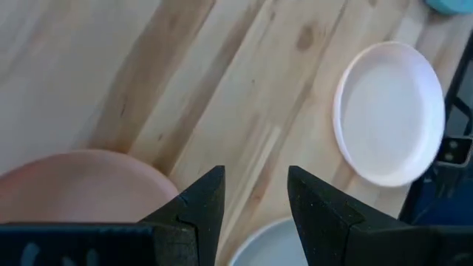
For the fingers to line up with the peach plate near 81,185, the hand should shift 5.9 inches to the left.
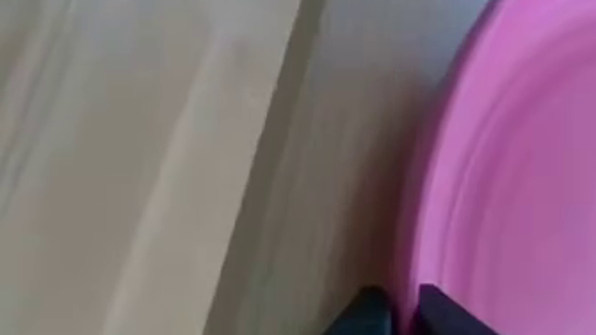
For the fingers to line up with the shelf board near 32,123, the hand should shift 5.0 inches to the left.
